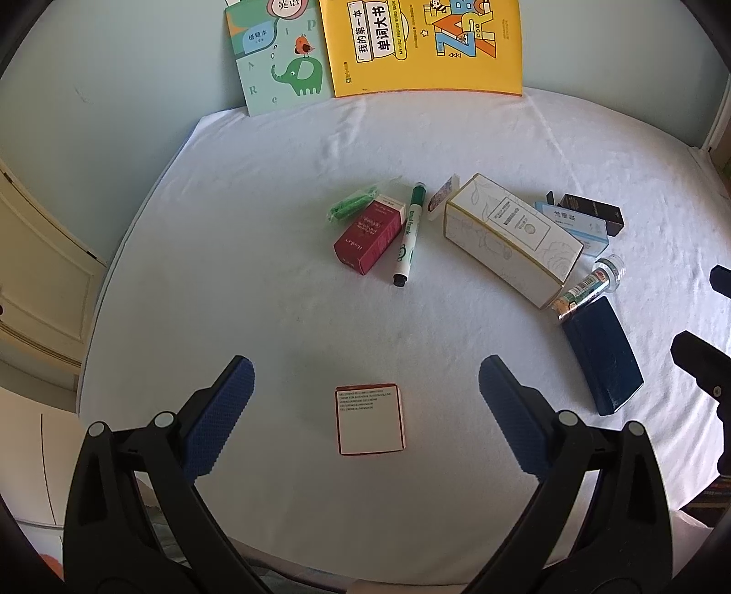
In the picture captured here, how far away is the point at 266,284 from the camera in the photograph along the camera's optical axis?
0.288 m

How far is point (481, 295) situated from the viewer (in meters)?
0.248

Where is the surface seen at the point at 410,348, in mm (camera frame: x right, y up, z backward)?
(37, -50, -244)

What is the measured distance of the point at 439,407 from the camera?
222 mm

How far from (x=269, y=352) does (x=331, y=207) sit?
0.544 ft

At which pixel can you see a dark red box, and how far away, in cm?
[370,234], 25.9 cm

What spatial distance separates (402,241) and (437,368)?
124 millimetres

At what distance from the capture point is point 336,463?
0.712 feet

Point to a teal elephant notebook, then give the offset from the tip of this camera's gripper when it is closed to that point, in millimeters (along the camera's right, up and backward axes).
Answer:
[281,60], offset (-157, 453, -226)

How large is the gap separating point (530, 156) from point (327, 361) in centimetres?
34.9

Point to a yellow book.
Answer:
[424,46]

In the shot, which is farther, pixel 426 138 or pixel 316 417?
pixel 426 138

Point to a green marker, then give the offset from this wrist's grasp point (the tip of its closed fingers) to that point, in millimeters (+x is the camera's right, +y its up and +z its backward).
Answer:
(408,233), offset (40, 93, -141)

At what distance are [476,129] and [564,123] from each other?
175 millimetres

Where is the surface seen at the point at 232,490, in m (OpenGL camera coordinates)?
(-0.142, -0.207, -0.213)

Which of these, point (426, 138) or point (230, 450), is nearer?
point (230, 450)

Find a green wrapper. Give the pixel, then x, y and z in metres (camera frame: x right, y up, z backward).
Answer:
[349, 205], at (-0.020, 0.092, -0.287)

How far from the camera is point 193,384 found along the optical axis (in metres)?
0.260

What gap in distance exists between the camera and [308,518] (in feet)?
0.645

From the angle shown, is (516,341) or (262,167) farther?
(262,167)

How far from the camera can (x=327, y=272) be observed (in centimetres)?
28.0

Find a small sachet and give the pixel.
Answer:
(442, 196)

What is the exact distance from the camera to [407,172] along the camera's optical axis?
0.307 metres
